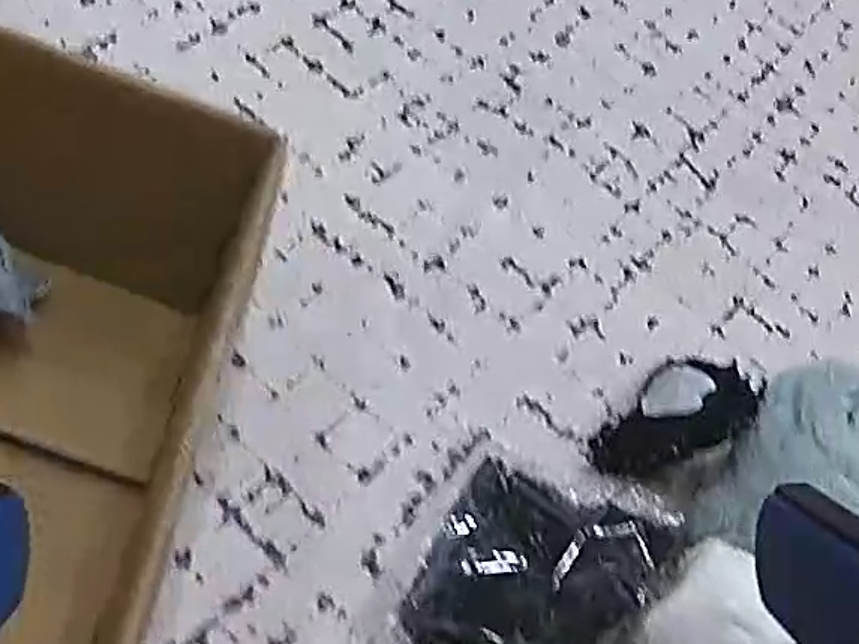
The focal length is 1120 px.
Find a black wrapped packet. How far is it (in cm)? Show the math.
Pixel: (537, 574)
Endpoints: (434, 542), (637, 614)
Span in pixels = √((637 − 434)² + (614 − 542)²) = 215 px
True span ≈ 6.8 cm
Depth = focal length × true span / span in pixels = 1120 × 6.8 / 215 = 35.4 cm
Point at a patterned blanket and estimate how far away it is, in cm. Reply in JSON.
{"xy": [630, 68], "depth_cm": 51.8}
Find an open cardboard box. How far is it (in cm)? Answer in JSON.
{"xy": [246, 190], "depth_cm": 32.2}
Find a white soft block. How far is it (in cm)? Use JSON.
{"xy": [714, 626], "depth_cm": 31.3}
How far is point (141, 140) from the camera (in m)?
0.318
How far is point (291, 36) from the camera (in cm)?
47.9
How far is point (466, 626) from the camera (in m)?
0.320
